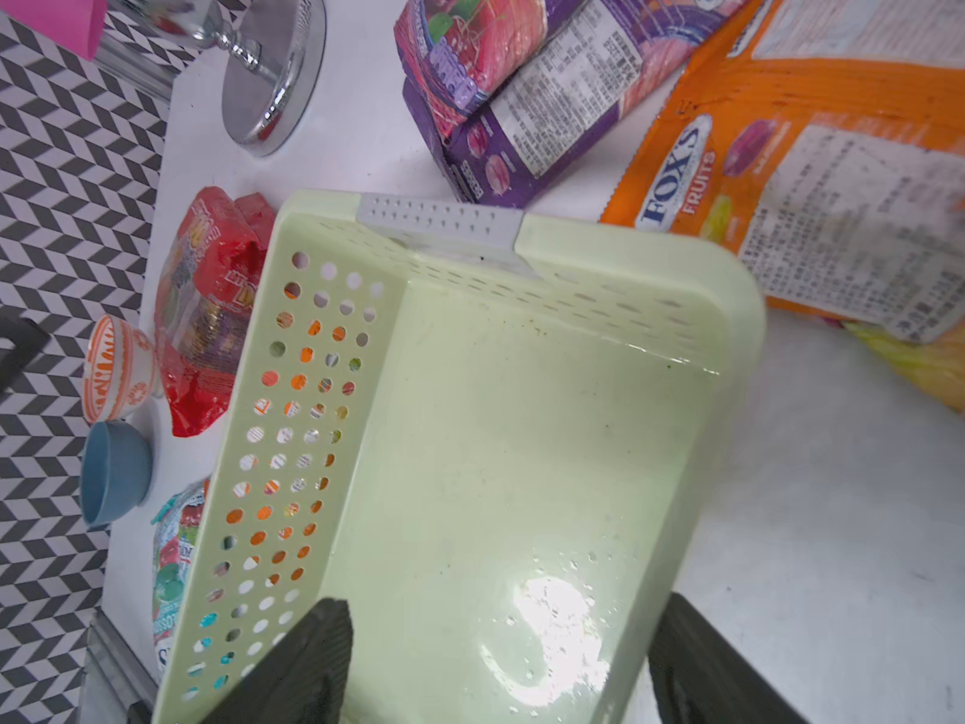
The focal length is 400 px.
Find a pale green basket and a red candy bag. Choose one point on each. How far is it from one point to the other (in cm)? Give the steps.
Pale green basket: at (476, 476), depth ~ 21.4 cm
Red candy bag: at (210, 277), depth ~ 30.6 cm
Offset across the image ~ 23.3 cm
Depth offset = 30.6 - 21.4 = 9.2 cm
Distance = sqrt(offset across the image**2 + depth offset**2) = sqrt(23.3**2 + 9.2**2) = 25.1 cm
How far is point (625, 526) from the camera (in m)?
0.169
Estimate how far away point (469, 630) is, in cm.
20.8
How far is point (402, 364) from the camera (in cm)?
25.0
